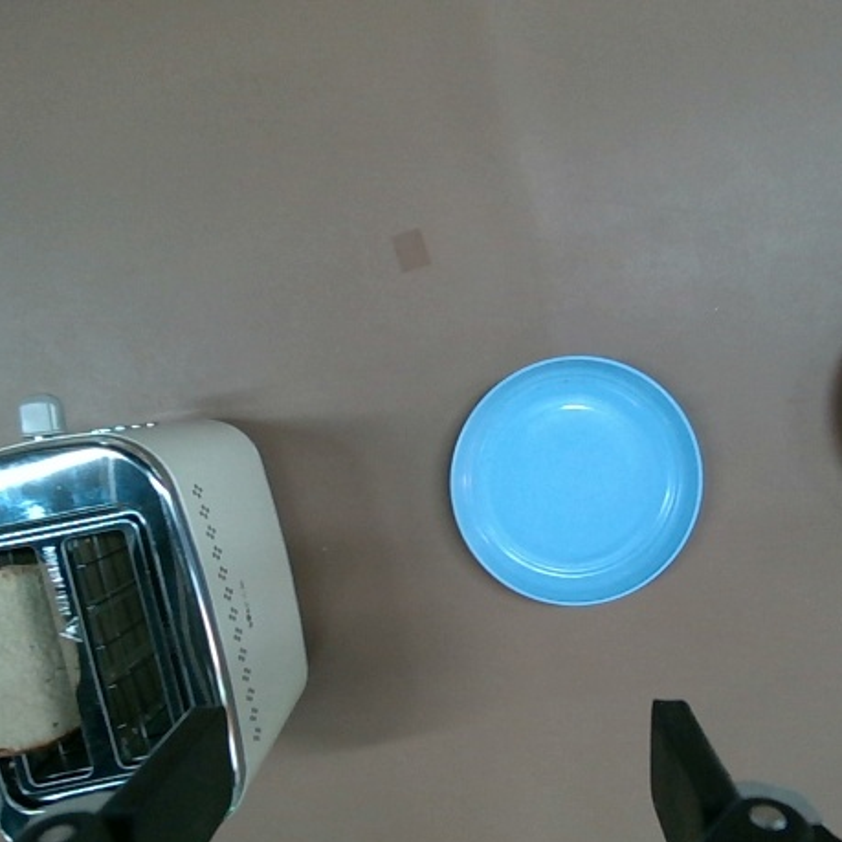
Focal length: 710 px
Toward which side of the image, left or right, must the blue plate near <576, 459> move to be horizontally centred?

Left

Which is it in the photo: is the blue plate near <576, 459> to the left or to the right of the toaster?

Right

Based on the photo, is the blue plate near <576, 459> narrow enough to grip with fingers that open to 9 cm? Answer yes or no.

No

